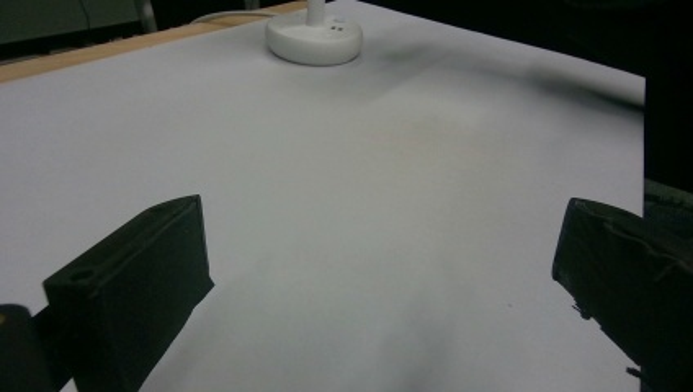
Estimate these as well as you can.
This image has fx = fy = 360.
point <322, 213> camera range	22.6 centimetres
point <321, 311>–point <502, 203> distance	15.3 centimetres
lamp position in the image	<316, 38>
